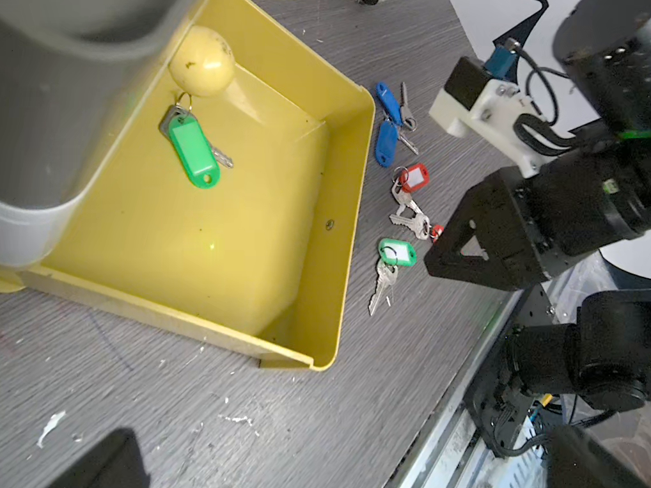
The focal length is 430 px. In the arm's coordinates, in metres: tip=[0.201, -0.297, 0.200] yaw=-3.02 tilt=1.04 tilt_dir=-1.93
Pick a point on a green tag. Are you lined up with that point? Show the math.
Green tag: pixel (187, 135)
Where the gripper would land if lowered straight down: (123, 426)
Offset right in the picture ~ 0.005 m
Offset up in the picture ~ 0.163 m
Picture right, in the arm's axes = (cos(yaw), sin(yaw)) = (cos(-3.02), sin(-3.02)) = (-0.993, -0.121)
Picture up, in the arm's axes = (-sin(yaw), cos(yaw)) = (0.121, -0.993)
Move = offset right * picture right + offset up * picture up = 0.005 * (-0.993, -0.121) + 0.163 * (0.121, -0.993) = (0.015, -0.162) m
Goal = tip + move = (0.201, -0.297) + (0.015, -0.162) = (0.216, -0.459) m
Distance to move = sqrt(0.015**2 + (-0.162)**2) = 0.163 m
Lined up (within 0.02 m)? 0.163 >= 0.02, so no
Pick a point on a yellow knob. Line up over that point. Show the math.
Yellow knob: pixel (204, 63)
Where the gripper would land if lowered straight down: (123, 426)
Offset right in the picture ~ 0.002 m
Offset up in the picture ~ 0.201 m
Picture right, in the arm's axes = (cos(yaw), sin(yaw)) = (cos(-3.02), sin(-3.02)) = (-0.993, -0.121)
Picture up, in the arm's axes = (-sin(yaw), cos(yaw)) = (0.121, -0.993)
Move = offset right * picture right + offset up * picture up = 0.002 * (-0.993, -0.121) + 0.201 * (0.121, -0.993) = (0.022, -0.200) m
Goal = tip + move = (0.201, -0.297) + (0.022, -0.200) = (0.223, -0.497) m
Distance to move = sqrt(0.022**2 + (-0.200)**2) = 0.201 m
Lined up before the move (within 0.02 m)? 0.201 >= 0.02, so no
